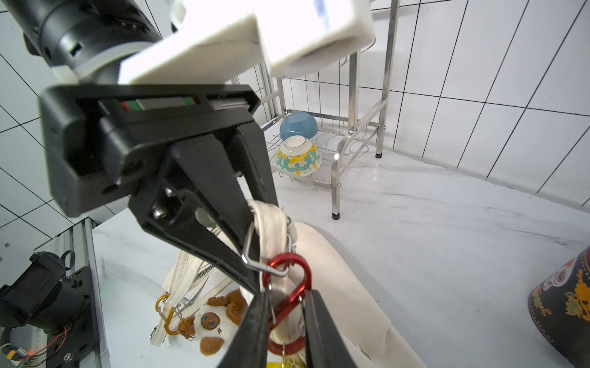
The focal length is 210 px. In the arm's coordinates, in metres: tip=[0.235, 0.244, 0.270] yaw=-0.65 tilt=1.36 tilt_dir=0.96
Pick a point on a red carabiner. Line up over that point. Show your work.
Red carabiner: pixel (283, 308)
Where the gripper would land: (288, 301)
Error right in the image ≈ -0.001 m
Error up in the image ≈ -0.005 m
Image right, in the arm's axes = (cos(yaw), sin(yaw)) = (cos(-0.65), sin(-0.65)) = (0.796, -0.605)
Image up, in the arm's axes = (-sin(yaw), cos(yaw)) = (0.605, 0.796)
Move = error right × image right + error up × image up = -0.001 × (0.796, -0.605) + (-0.005) × (0.605, 0.796) = (-0.004, -0.003) m
New position = tip + move = (0.235, 0.244) + (-0.004, -0.003) = (0.231, 0.241) m
Distance to move = √((-0.004)² + (-0.003)²) = 0.005 m
Lined up to begin with (within 0.02 m)? 0.005 < 0.02, so yes
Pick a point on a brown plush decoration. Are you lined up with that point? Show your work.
Brown plush decoration: pixel (212, 344)
Where the gripper would land: (288, 301)
Error right in the image ≈ -0.150 m
Error up in the image ≈ 0.055 m, after correcting for the viewing angle (in raw pixels, the point is below the landing spot)
Image right, in the arm's axes = (cos(yaw), sin(yaw)) = (cos(-0.65), sin(-0.65)) = (0.796, -0.605)
Image up, in the arm's axes = (-sin(yaw), cos(yaw)) = (0.605, 0.796)
Move = error right × image right + error up × image up = -0.150 × (0.796, -0.605) + 0.055 × (0.605, 0.796) = (-0.086, 0.135) m
New position = tip + move = (0.235, 0.244) + (-0.086, 0.135) = (0.149, 0.379) m
Distance to move = √((-0.086)² + 0.135²) = 0.160 m
Lined up (within 0.02 m)? 0.160 ≥ 0.02, so no
